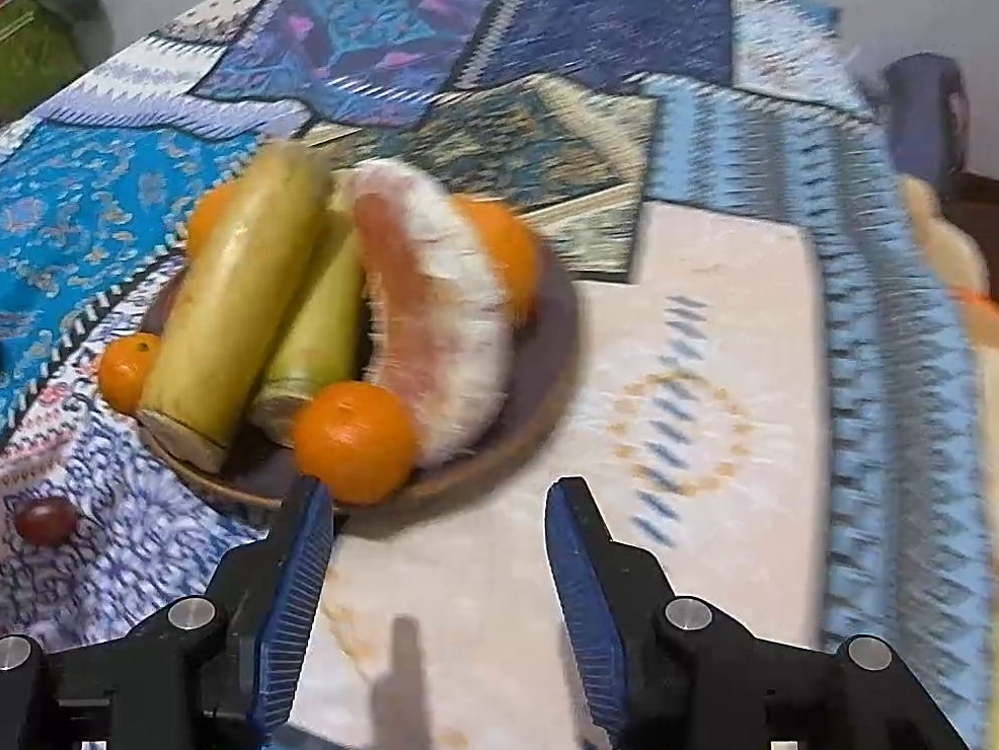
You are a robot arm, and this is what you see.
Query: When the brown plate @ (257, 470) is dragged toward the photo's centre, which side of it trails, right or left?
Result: left
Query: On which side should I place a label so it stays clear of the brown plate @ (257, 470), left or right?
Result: right
